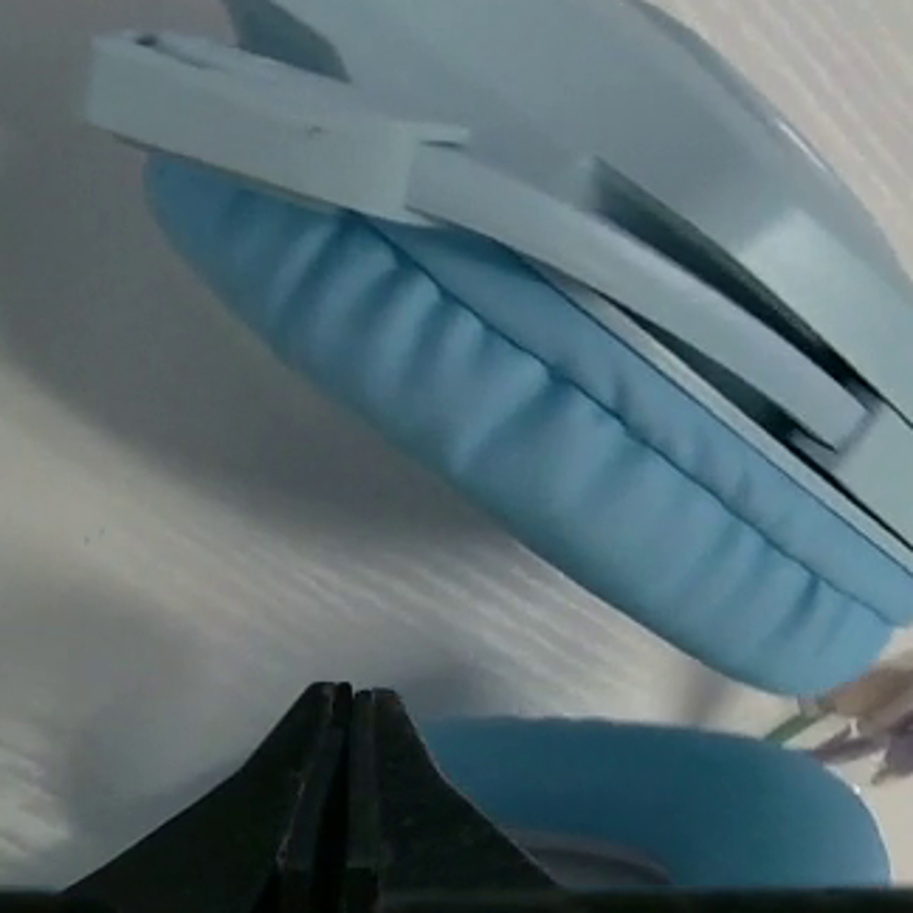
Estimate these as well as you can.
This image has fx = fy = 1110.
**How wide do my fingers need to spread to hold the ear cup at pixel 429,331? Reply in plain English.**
The span of the ear cup at pixel 429,331 from edge to edge is 1.9 cm.

